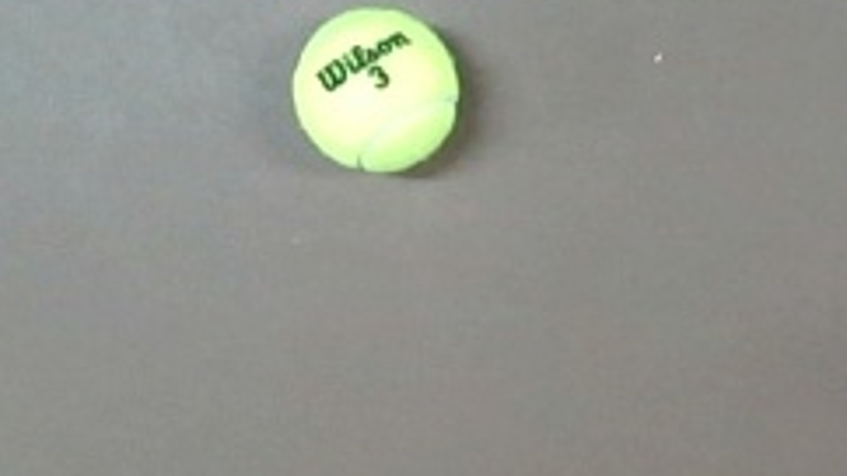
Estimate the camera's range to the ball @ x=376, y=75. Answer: Estimated at 55 cm.
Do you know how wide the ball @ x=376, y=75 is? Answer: 7 cm or so.
